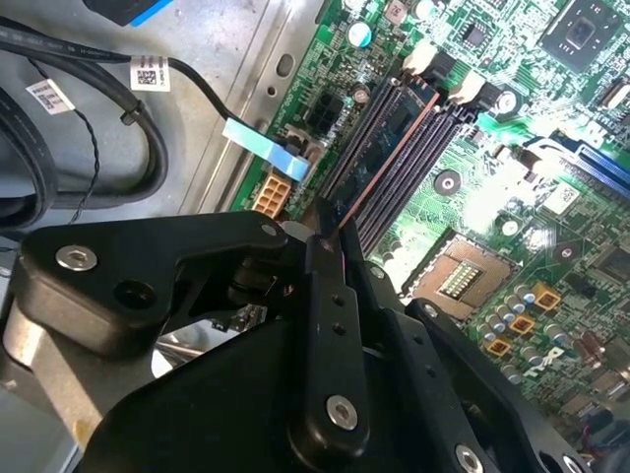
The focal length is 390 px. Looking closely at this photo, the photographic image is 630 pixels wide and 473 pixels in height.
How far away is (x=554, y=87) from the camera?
15.4 cm

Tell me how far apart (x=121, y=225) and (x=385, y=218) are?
11.8cm

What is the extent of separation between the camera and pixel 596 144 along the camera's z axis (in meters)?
0.165

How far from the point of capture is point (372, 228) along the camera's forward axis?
17.6 cm

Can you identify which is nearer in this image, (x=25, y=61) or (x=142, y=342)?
(x=142, y=342)

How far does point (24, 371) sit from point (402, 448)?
0.070 metres

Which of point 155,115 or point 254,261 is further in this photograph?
point 155,115

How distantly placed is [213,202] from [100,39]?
80 millimetres

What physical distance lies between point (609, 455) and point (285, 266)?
0.648ft

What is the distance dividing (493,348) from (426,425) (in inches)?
6.53

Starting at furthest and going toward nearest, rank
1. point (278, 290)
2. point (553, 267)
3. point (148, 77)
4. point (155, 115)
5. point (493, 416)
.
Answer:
point (553, 267)
point (155, 115)
point (148, 77)
point (278, 290)
point (493, 416)

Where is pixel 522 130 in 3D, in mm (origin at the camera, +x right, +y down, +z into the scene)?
(87, -44, 162)

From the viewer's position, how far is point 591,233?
7.32 inches

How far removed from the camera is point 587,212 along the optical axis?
181 millimetres

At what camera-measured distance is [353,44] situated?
0.140 metres

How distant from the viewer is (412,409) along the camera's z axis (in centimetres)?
7.3

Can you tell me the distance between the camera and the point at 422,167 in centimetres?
16.3

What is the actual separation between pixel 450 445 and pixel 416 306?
53 millimetres

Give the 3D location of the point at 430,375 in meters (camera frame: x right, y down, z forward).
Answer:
(0.024, 0.029, 0.081)

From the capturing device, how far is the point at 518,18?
142mm

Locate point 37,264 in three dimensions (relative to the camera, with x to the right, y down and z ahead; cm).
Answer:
(-4.6, 0.5, 6.5)

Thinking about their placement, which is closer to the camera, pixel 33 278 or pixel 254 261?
pixel 33 278

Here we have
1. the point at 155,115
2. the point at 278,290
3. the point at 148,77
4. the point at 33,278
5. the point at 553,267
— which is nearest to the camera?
the point at 33,278
